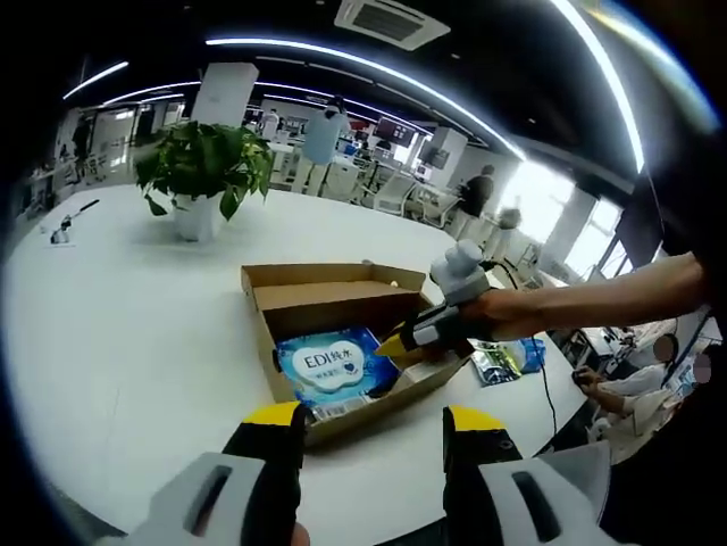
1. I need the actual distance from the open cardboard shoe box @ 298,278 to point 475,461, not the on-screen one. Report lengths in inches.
Approx. 17.1 inches.
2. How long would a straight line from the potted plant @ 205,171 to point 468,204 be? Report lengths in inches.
Approx. 133.6 inches.
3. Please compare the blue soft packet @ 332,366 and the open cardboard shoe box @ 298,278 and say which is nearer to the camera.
The blue soft packet.
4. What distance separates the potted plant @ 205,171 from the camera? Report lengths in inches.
Approx. 13.4 inches.
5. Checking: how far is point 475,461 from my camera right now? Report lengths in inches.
Approx. 2.5 inches.
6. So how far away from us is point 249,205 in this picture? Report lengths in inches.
Approx. 28.5 inches.
